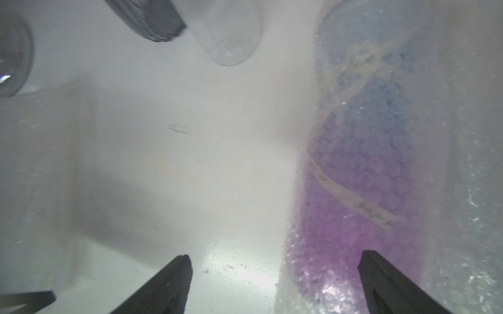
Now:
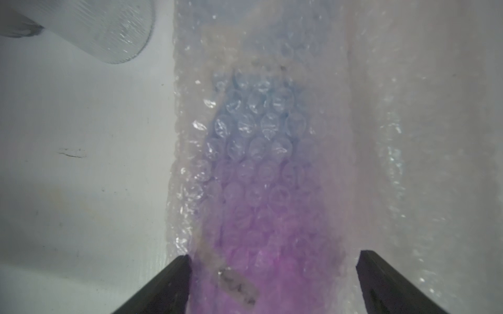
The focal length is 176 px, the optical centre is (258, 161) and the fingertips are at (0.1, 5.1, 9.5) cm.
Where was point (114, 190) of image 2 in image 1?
[207, 162]
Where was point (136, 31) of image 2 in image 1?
[248, 42]
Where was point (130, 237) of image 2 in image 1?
[214, 201]
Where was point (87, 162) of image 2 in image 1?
[189, 137]
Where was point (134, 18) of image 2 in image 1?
[250, 33]
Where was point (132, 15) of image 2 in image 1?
[250, 30]
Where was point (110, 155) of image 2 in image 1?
[208, 133]
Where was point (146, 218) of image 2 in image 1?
[229, 187]
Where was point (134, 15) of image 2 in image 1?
[252, 30]
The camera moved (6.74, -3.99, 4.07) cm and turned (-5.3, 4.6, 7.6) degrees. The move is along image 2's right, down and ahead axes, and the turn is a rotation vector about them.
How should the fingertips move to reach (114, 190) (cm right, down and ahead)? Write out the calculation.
Match in image 1: (207, 162)
Lens distortion: small
Without the rotation = (207, 162) rotated by (5.3, -4.6, -7.6) degrees = (191, 153)
Parallax in x = 191 - 114 = 77 px
Pixels from centre = 191 - 258 = -67 px
Depth = (focal length × move right - pixels from centre × move ahead) / parallax = (176 × 6.74 - (-67) × 4.07) / 77 = (1186.24 - (-272.69)) / 77 = 1458.93 / 77 = 18.9 cm
Right of the camera ≈ -15.5 cm
Down from the camera ≈ 2.9 cm
From the fingertips = (right, down, depth) - fingertips = (-15.5, 2.9, 18.9) - (0.1, 5.1, 9.5) = (-15.6, -2.2, 9.4) cm
Between the fingers? no
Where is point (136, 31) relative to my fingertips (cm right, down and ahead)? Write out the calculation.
Match in image 1: (248, 42)
Lens distortion: small
Without the rotation = (248, 42) rotated by (5.3, -4.6, -7.6) degrees = (214, 19)
Parallax in x = 214 - 136 = 78 px
Pixels from centre = 214 - 258 = -44 px
Depth = (focal length × move right - pixels from centre × move ahead) / parallax = (176 × 6.74 - (-44) × 4.07) / 78 = (1186.24 - (-179.08)) / 78 = 1365.32 / 78 = 17.5 cm
Right of the camera ≈ -12.2 cm
Down from the camera ≈ -12.2 cm
From the fingertips = (right, down, depth) - fingertips = (-12.2, -12.2, 17.5) - (0.1, 5.1, 9.5) = (-12.3, -17.3, 8.0) cm
Between the fingers? no
